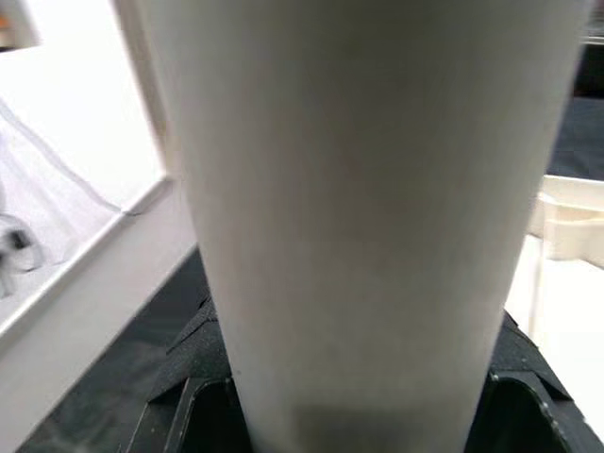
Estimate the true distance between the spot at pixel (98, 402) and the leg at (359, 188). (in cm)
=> approx. 25.0 centimetres
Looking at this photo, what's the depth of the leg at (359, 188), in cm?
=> approx. 4.3 centimetres
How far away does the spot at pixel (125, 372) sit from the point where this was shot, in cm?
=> approx. 23.4 centimetres
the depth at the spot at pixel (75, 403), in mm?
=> approx. 241 millimetres
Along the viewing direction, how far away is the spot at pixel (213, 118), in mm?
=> approx. 43 millimetres
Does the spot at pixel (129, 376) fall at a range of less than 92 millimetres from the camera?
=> nope
